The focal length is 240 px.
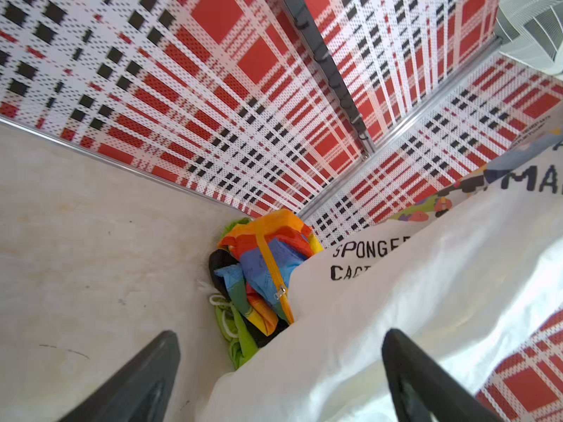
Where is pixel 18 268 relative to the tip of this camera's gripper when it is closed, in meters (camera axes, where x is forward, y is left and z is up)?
(0.172, 0.299, -0.011)

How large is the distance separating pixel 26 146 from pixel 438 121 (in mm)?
1105

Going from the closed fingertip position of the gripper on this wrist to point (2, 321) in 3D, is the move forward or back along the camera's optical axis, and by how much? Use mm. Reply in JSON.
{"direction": "forward", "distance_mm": 138}

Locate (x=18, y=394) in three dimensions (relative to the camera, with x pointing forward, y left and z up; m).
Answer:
(0.213, 0.238, -0.155)

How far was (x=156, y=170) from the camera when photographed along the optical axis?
1.992 ft

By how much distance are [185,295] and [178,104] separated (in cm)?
37.4

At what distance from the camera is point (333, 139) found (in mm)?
797

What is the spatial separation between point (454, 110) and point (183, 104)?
2.931 ft

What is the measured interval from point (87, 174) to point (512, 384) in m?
1.05

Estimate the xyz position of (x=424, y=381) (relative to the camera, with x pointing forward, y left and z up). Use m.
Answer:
(0.069, -0.041, -0.046)

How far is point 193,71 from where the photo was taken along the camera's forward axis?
1.560 ft

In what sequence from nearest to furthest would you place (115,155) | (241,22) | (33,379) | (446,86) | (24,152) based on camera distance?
(33,379)
(24,152)
(241,22)
(115,155)
(446,86)

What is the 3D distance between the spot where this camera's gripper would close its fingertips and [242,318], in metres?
0.36

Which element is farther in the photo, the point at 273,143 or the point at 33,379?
the point at 273,143

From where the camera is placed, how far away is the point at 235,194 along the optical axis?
31.55 inches

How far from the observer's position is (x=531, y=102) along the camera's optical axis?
717 mm

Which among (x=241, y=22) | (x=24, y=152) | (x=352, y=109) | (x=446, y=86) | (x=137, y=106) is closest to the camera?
(x=24, y=152)

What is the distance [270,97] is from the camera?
592 mm

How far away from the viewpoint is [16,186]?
0.32 meters

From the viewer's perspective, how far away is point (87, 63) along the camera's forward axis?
1.302ft

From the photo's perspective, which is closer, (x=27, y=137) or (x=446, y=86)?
(x=27, y=137)

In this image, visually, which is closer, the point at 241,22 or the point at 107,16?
the point at 107,16

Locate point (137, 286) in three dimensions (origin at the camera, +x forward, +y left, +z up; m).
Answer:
(0.361, 0.221, -0.108)

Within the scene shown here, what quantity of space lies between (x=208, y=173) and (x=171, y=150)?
12.7cm

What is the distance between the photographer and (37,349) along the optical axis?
9.40 inches

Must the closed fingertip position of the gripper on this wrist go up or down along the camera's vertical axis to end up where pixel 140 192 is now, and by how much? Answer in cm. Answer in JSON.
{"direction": "up", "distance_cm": 8.6}

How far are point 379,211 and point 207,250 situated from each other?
633 mm
